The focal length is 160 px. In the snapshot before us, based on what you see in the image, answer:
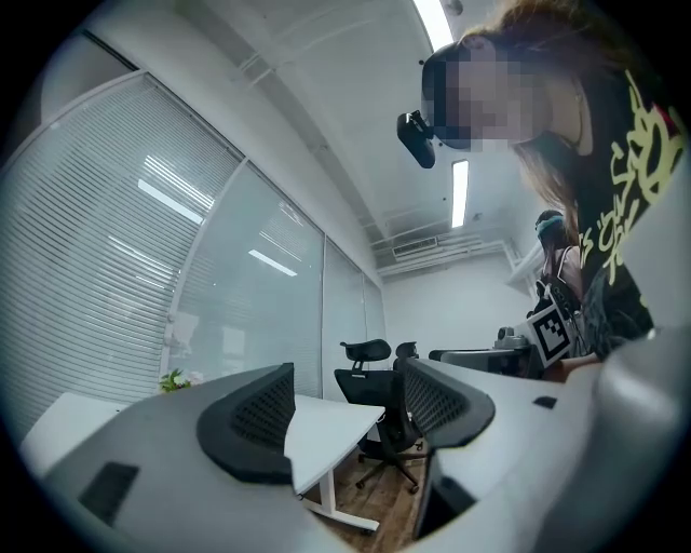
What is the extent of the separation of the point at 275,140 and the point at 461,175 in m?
2.218

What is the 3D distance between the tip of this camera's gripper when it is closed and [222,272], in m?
0.943

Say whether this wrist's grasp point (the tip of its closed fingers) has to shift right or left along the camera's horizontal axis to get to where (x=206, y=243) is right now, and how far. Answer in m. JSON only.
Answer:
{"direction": "left", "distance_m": 0.750}

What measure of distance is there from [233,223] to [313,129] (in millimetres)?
1975

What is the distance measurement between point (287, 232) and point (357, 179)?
167.5 centimetres

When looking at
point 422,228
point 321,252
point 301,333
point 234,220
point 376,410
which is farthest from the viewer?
point 422,228

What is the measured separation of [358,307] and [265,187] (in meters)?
1.843

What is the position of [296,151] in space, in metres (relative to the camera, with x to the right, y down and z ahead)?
(-0.656, -1.614, 1.724)

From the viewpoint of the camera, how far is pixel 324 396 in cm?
114.0

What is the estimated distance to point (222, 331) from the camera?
680mm

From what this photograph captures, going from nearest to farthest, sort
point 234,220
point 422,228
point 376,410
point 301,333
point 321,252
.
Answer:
point 376,410 < point 234,220 < point 301,333 < point 321,252 < point 422,228

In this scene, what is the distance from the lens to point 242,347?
74.9cm

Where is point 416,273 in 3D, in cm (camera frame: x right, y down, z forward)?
(165.4, -10.2, 376.9)

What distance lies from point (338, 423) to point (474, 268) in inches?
158.05

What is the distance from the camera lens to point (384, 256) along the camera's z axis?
13.524ft

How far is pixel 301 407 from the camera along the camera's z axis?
2.269 ft

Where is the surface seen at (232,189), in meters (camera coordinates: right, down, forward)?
(-0.775, -0.597, 0.884)

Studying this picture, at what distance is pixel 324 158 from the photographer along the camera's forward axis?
2194mm

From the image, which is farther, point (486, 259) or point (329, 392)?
point (486, 259)

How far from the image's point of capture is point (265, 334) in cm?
89.9

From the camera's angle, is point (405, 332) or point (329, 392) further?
point (405, 332)

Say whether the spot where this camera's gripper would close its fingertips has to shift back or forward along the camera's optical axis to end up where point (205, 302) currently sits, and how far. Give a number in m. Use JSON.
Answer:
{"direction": "forward", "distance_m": 0.526}

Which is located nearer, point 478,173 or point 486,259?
point 478,173

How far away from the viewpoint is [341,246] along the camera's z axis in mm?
2279

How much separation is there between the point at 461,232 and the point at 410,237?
1166 mm

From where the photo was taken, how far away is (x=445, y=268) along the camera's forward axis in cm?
349.0

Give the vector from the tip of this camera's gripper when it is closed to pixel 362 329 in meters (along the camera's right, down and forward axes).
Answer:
(0.192, 0.670, 2.087)
